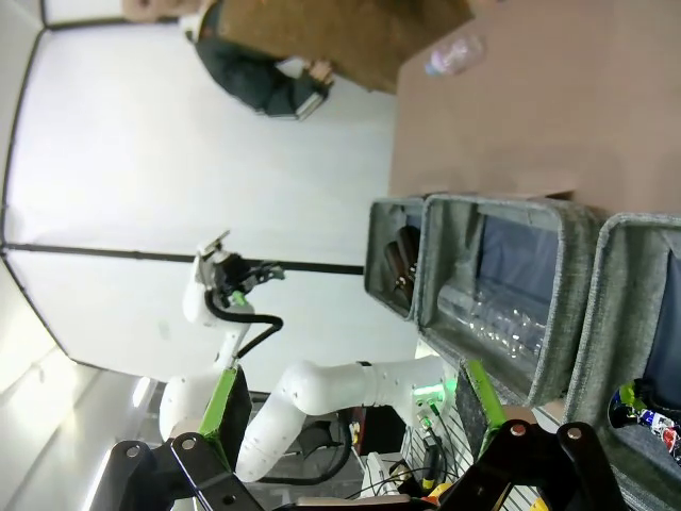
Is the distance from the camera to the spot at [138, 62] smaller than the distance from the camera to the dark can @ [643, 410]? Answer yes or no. no
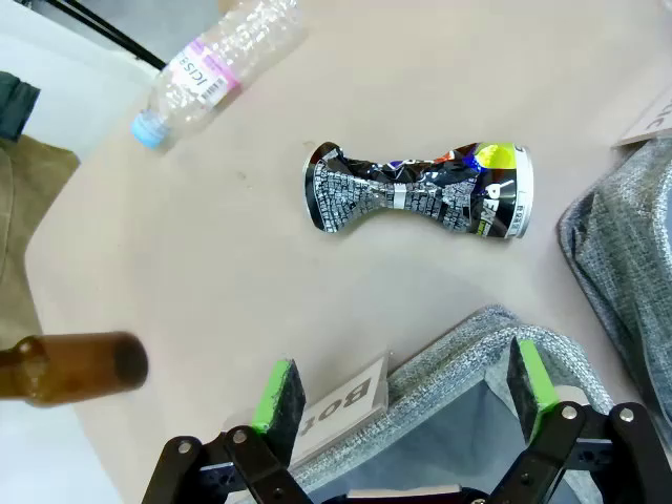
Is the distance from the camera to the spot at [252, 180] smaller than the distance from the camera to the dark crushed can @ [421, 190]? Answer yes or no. no
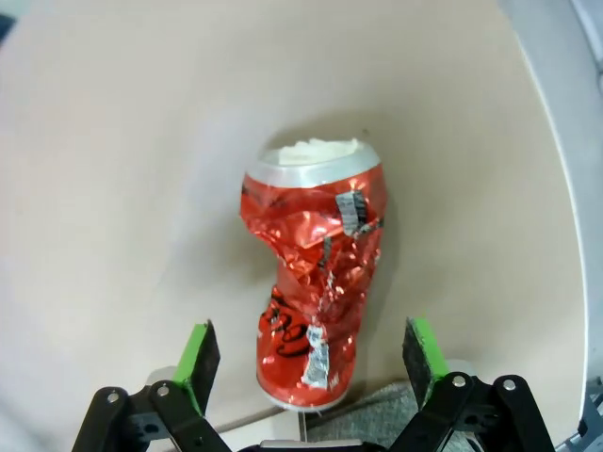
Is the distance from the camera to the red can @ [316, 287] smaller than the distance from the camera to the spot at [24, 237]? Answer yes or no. yes
